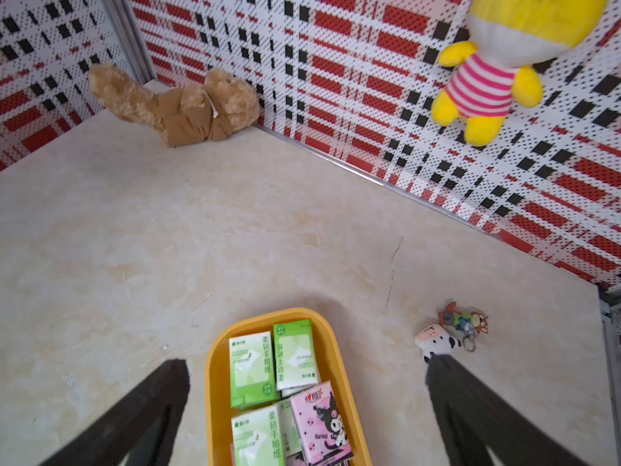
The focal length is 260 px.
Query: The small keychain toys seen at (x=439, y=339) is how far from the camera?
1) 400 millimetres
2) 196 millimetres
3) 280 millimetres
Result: 1) 400 millimetres
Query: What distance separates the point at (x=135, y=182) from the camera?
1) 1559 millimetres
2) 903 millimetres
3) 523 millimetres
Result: 3) 523 millimetres
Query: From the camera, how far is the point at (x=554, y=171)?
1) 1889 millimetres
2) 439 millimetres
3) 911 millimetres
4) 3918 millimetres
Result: 2) 439 millimetres
